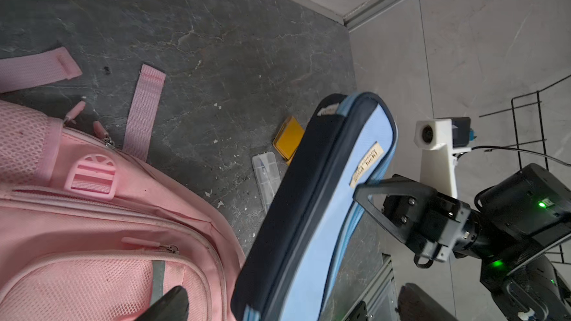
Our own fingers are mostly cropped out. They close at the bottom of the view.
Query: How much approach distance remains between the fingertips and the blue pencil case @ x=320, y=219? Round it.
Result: About 7 centimetres
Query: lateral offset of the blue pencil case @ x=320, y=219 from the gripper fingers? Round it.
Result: Right: 2 centimetres
